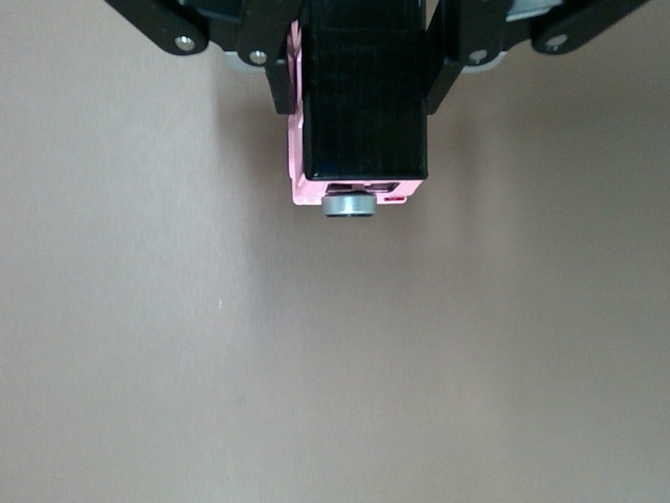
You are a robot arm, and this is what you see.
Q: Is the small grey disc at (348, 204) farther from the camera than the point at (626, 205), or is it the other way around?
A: The point at (626, 205)
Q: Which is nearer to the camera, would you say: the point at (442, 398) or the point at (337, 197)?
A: The point at (337, 197)
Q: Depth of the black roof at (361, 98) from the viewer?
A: 5.3 inches
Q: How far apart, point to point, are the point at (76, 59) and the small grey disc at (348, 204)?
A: 5.1 inches
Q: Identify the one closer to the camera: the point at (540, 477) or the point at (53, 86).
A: The point at (53, 86)
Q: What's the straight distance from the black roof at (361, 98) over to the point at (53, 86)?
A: 5.1 inches
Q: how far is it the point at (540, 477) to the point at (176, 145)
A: 9.2 inches
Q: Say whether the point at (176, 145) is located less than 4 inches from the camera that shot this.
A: No
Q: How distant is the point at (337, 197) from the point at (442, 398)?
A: 4.5 inches
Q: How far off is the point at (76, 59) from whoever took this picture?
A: 6.5 inches
